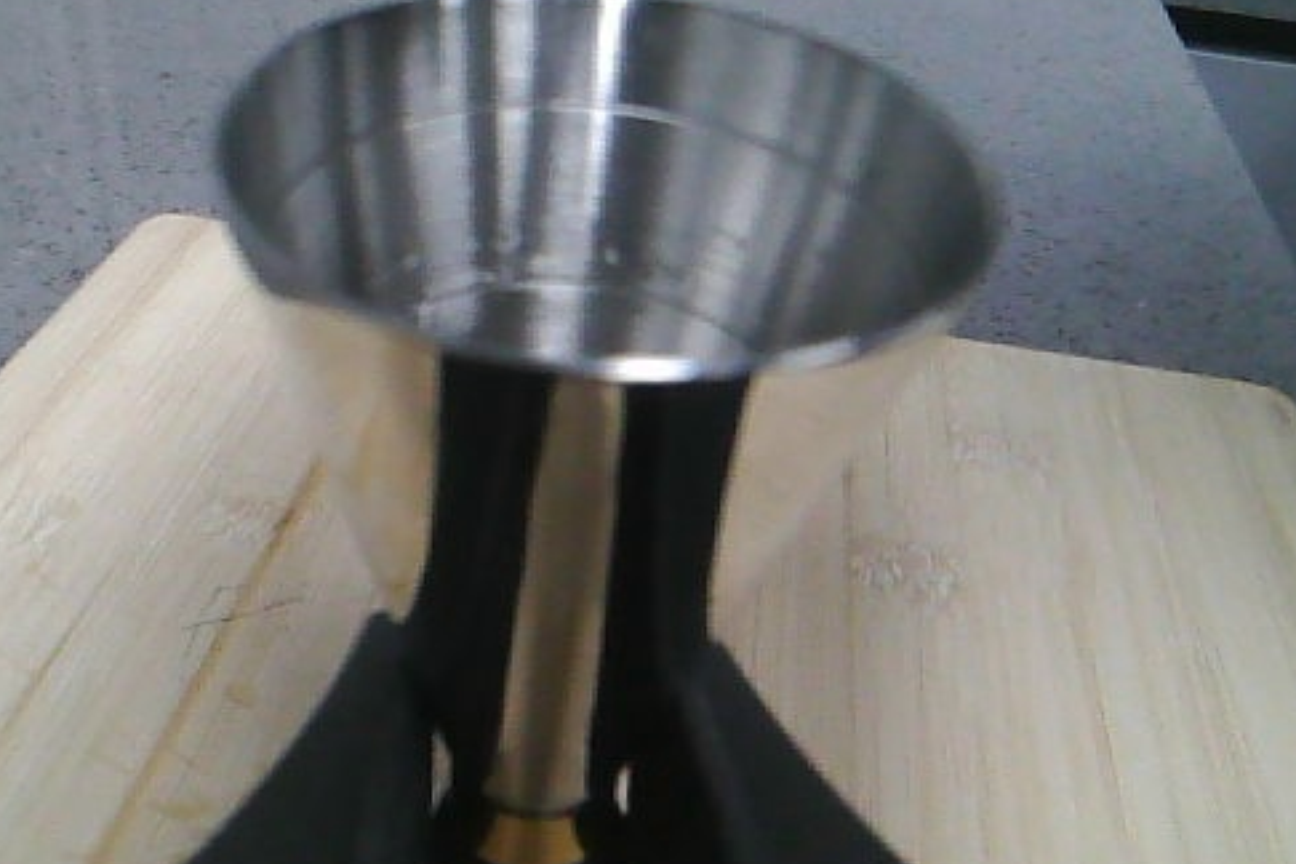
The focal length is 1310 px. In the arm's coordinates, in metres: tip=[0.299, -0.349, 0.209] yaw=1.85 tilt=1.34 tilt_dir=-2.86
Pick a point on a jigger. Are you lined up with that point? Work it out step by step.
Jigger: at (604, 257)
Spot straight below the gripper: below the image
Error right in the image: about 0.004 m
Error up in the image: about 0.012 m
Image right, in the arm's axes = (cos(yaw), sin(yaw)) = (cos(1.85), sin(1.85)) = (-0.276, 0.961)
Image up, in the arm's axes = (-sin(yaw), cos(yaw)) = (-0.961, -0.276)
Move = error right * image right + error up * image up = 0.004 * (-0.276, 0.961) + 0.012 * (-0.961, -0.276) = (-0.013, 0.001) m
New position = tip + move = (0.299, -0.349) + (-0.013, 0.001) = (0.286, -0.348) m
Length of the move = sqrt((-0.013)^2 + 0.001^2) = 0.013 m
Lined up (within 0.02 m)? 0.013 < 0.02, so yes
